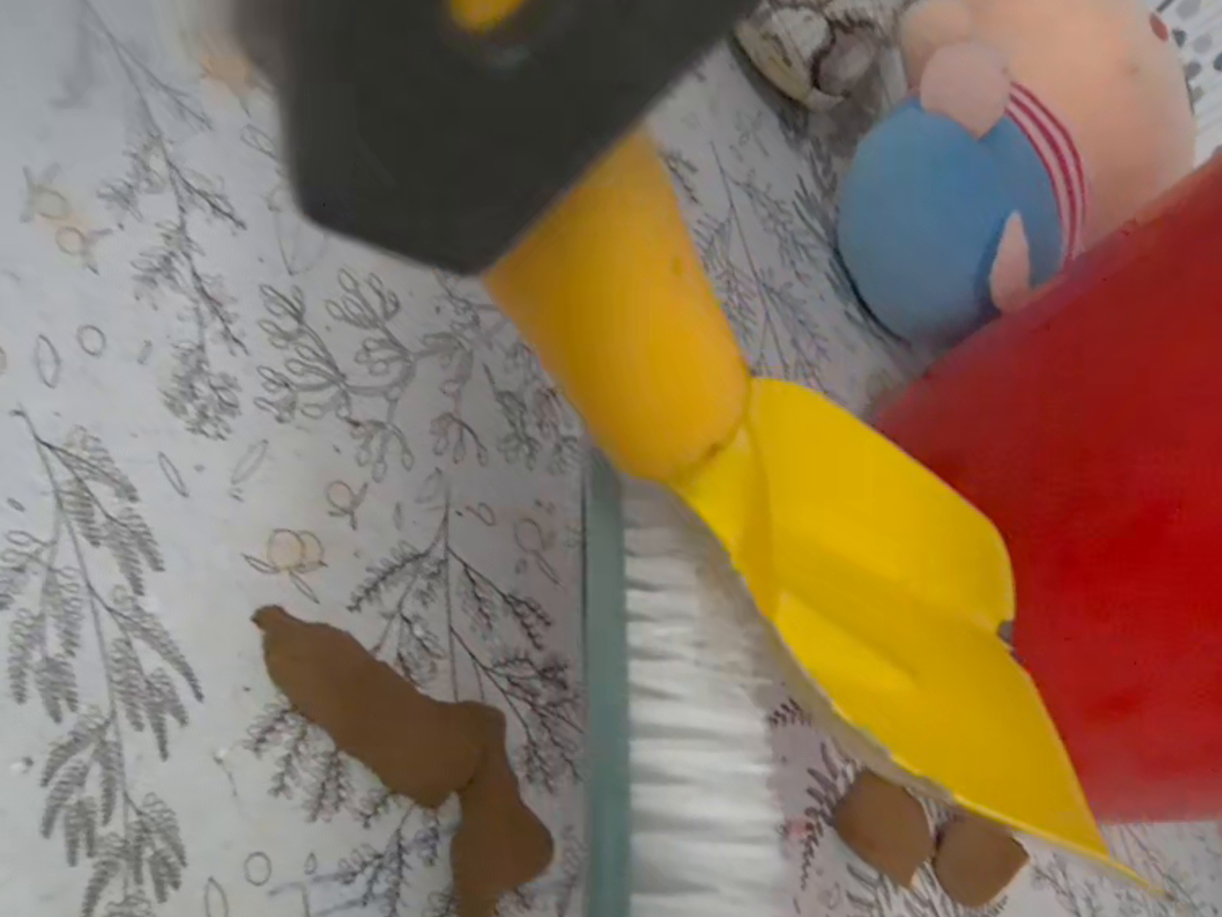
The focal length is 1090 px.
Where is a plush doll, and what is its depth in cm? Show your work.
Pixel: (1032, 139)
Opposite edges: (839, 250), (1143, 2)
Size in pixels = √((1143 - 839)² + (250 - 2)²) = 392 px
Actual size ≈ 14.0 cm
Distance = focal length × actual size / size in pixels = 1090 × 14.0 / 392 = 38.9 cm
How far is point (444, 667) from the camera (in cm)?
27.8
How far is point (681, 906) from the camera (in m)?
0.107
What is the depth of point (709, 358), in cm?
10.6
